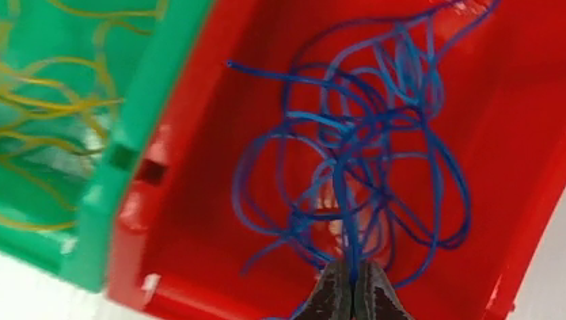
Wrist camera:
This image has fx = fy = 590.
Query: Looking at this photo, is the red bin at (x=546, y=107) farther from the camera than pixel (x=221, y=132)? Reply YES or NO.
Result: NO
